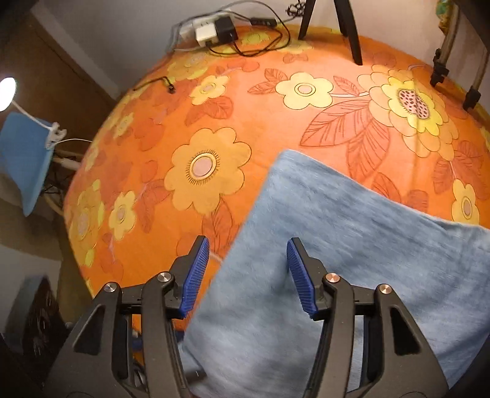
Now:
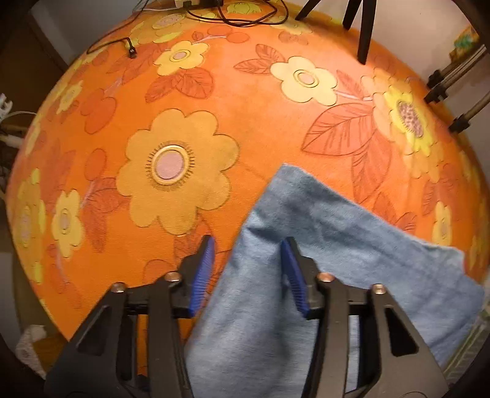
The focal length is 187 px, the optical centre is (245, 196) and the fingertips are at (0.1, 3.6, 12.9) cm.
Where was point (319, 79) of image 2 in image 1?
[316, 87]
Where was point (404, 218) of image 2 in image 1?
[411, 196]
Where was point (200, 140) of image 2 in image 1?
[224, 147]
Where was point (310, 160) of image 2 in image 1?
[307, 152]
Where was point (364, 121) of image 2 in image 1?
[359, 113]
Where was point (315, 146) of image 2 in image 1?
[312, 141]
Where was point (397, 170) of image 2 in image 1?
[397, 151]
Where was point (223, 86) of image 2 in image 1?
[240, 107]
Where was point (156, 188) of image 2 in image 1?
[192, 183]
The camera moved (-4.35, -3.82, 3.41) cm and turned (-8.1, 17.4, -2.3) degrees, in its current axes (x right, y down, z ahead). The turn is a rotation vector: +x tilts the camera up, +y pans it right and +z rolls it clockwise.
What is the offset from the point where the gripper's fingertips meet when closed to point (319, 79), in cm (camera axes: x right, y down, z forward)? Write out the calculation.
In image 1: (316, 87)
Lens distortion: significant, but it mostly cancels in the depth
With the camera's turn undone = (316, 87) rotated by (8.1, -17.4, 2.3) degrees = (264, 60)
Parallax in x = 264 − 319 = -55 px
Pixels from centre = 264 − 245 = 19 px
Depth = (focal length × move right − pixels from centre × move ahead) / parallax = (187 × (-4.35) − 19 × 3.41) / (-55) = (-813.45 − 64.79) / (-55) = -878.24 / (-55) = 16.0 cm
Right of the camera ≈ 8.0 cm
Down from the camera ≈ -12.5 cm
From the fingertips = (right, down, depth) − fingertips = (8.0, -12.5, 16.0) − (0.1, 3.6, 12.9) = (7.9, -16.1, 3.1) cm
Between the fingers? no
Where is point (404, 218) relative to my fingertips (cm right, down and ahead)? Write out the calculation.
In image 1: (411, 196)
Lens distortion: too large to triangulate
Depth by eye ≈ 13.7 cm
Right of the camera ≈ 16.1 cm
Down from the camera ≈ 2.2 cm
From the fingertips = (right, down, depth) − fingertips = (16.1, 2.2, 13.7) − (0.1, 3.6, 12.9) = (16.0, -1.4, 0.8) cm
Between the fingers? no
